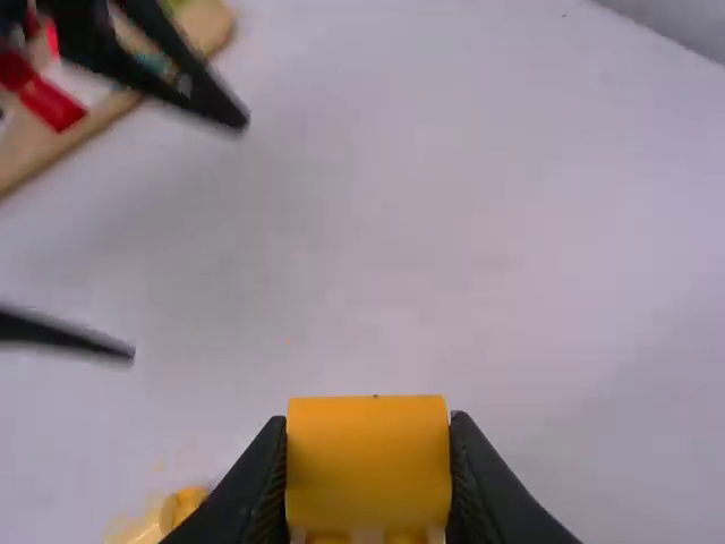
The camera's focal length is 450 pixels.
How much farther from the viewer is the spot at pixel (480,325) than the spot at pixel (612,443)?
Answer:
The spot at pixel (480,325) sits deeper in the scene than the spot at pixel (612,443), by 3.6cm.
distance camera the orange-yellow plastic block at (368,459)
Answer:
The orange-yellow plastic block at (368,459) has a depth from the camera of 8.4cm.
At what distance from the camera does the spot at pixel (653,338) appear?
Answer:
In this image, the depth of the spot at pixel (653,338) is roughly 21.1cm.
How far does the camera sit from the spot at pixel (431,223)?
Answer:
In camera coordinates, the spot at pixel (431,223) has a depth of 26.5cm.
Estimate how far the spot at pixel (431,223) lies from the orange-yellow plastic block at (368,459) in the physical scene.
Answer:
The vector from the orange-yellow plastic block at (368,459) to the spot at pixel (431,223) has a length of 19.7cm.
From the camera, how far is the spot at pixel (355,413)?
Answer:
The distance from the camera to the spot at pixel (355,413) is 8.8cm.
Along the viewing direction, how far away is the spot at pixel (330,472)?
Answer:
The z-distance from the camera to the spot at pixel (330,472) is 8.3cm.
